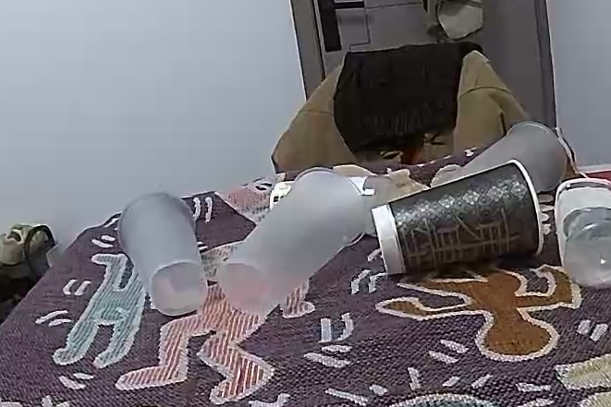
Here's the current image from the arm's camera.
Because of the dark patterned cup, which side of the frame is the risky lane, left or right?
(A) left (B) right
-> (B) right
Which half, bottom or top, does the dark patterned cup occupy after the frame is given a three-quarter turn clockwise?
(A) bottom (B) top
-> (B) top
